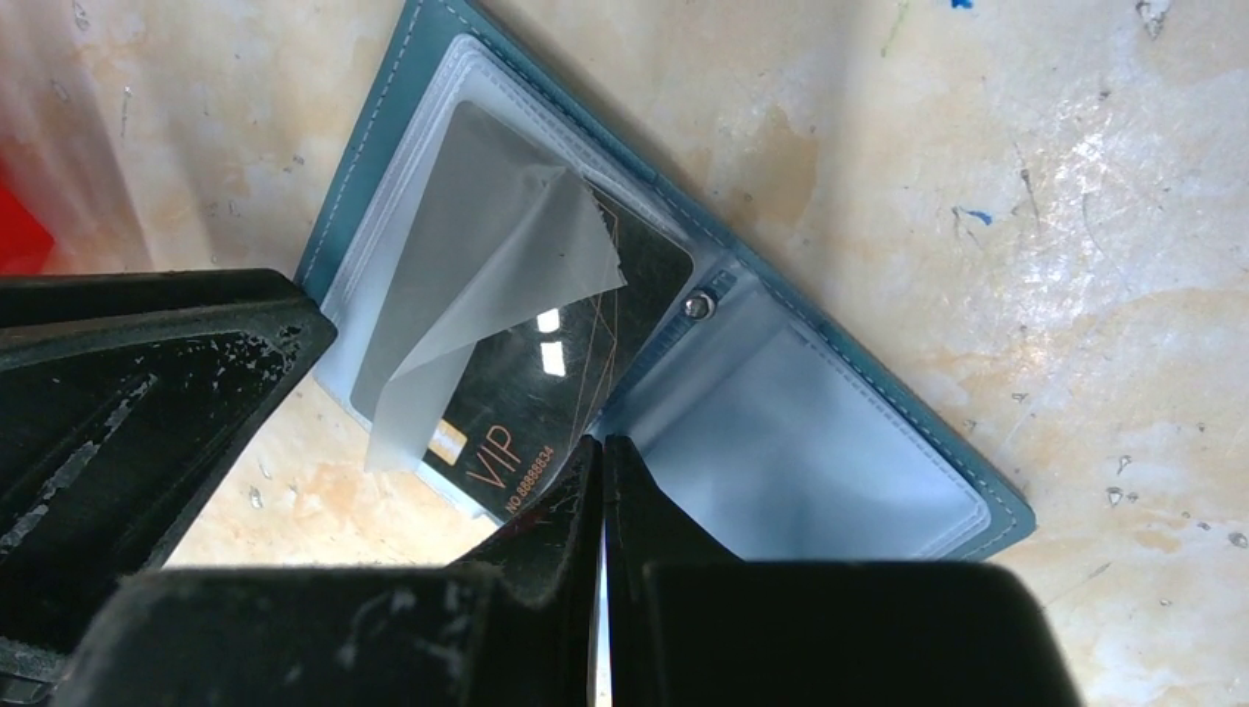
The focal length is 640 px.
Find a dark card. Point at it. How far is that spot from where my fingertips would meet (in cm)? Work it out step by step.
Where the fingertips would meet: pixel (608, 445), depth ≈ 14.9 cm
Dark card: pixel (544, 371), depth ≈ 14.3 cm
Ahead = object depth − fingertip depth = 14.3 − 14.9 = -0.6 cm
Right of the fingertips ≈ -1.4 cm
Down from the fingertips ≈ -1.7 cm
Straight-line distance = √(ahead² + right² + down²) = √((-0.6)² + (-1.4)² + (-1.7)²) = 2.3 cm
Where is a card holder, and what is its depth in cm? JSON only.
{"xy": [800, 452], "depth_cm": 13.5}
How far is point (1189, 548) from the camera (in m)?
0.119
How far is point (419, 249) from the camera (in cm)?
14.5
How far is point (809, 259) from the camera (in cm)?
12.1
